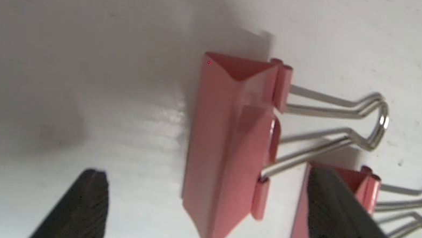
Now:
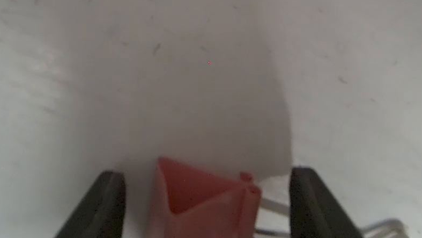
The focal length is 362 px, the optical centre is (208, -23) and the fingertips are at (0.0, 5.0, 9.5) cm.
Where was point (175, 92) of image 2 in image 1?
out of view
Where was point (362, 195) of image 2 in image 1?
[355, 74]
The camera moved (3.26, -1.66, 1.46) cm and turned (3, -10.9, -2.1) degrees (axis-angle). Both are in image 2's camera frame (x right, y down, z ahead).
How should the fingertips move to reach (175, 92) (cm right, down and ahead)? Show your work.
Match in image 1: out of view, so can't triangulate
Estimated depth ≈ 9.5 cm
Right of the camera ≈ -0.9 cm
Down from the camera ≈ 2.8 cm
From the fingertips = (right, down, depth) − fingertips = (-0.9, 2.8, 9.5) − (0.0, 5.0, 9.5) = (-0.9, -2.2, 0.0) cm
Between the fingers? no
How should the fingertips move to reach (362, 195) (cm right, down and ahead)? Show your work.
Match in image 1: (355, 74)
Lens distortion: small
Corrected for the turn = (355, 74) rotated by (-3, 10.9, 2.1) degrees = (442, 113)
Shift in y = 113 − 195 = -82 px
Pixels from centre = 113 − (-23) = 136 px
Depth = (focal length × move down − pixels from centre × move ahead) ÷ shift = (362 × (-1.66) − 136 × 1.46) ÷ (-82) = (-600.92 − 198.56) ÷ (-82) = -799.48 ÷ (-82) = 9.7 cm
Right of the camera ≈ 4.2 cm
Down from the camera ≈ 5.5 cm
From the fingertips = (right, down, depth) − fingertips = (4.2, 5.5, 9.7) − (0.0, 5.0, 9.5) = (4.2, 0.5, 0.2) cm
Between the fingers? maybe
